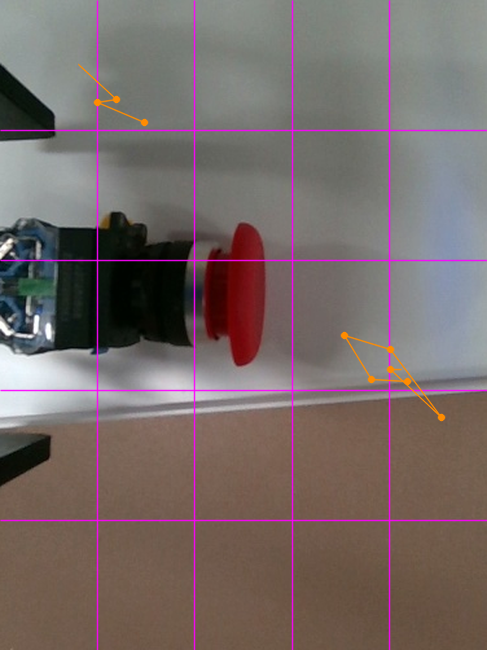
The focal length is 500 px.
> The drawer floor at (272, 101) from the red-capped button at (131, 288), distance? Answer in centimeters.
Somewhere around 9.4 centimeters.
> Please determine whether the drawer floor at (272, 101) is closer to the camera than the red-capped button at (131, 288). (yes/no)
no
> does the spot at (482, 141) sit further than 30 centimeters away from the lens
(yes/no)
no
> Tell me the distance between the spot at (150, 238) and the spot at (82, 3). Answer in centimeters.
About 9.7 centimeters.
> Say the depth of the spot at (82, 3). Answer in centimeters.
The depth is 19.0 centimeters.
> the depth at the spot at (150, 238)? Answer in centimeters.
It's roughly 18.8 centimeters from the lens.
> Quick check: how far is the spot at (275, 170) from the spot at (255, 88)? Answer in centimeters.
Around 3.2 centimeters, point to point.
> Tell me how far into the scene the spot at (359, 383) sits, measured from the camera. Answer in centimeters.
The camera is 19.7 centimeters from the spot at (359, 383).
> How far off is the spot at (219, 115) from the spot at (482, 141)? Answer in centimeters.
I'd say 9.7 centimeters.
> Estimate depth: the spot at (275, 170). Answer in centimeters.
The depth is 18.6 centimeters.
